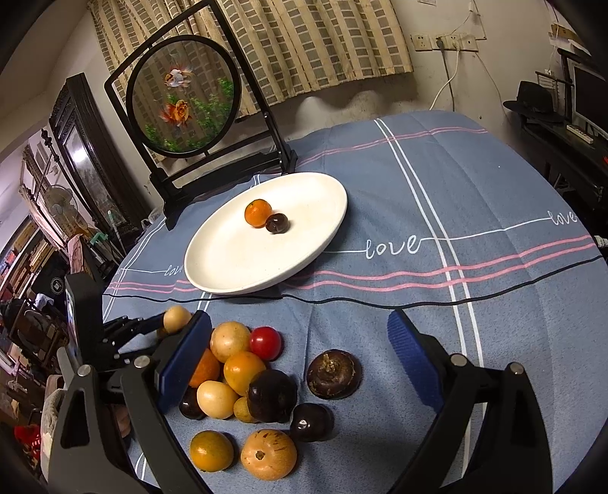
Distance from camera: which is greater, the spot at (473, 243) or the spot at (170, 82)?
The spot at (170, 82)

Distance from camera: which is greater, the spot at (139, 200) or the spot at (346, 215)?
The spot at (139, 200)

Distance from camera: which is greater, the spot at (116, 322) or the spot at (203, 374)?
The spot at (116, 322)

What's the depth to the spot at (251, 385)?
Approx. 144 mm

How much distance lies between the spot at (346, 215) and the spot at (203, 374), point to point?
Approx. 253 mm

